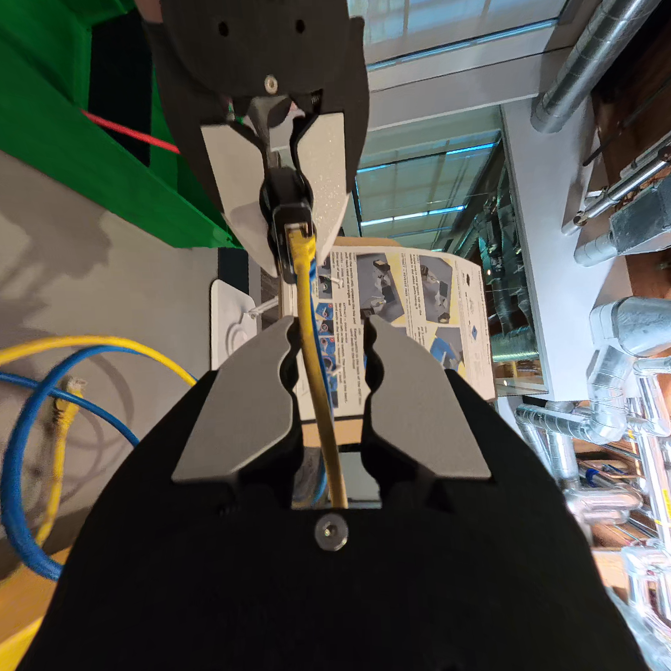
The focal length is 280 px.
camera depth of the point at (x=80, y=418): 0.3m
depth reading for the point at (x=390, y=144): 3.2m
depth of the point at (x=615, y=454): 3.2m
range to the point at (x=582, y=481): 3.0m
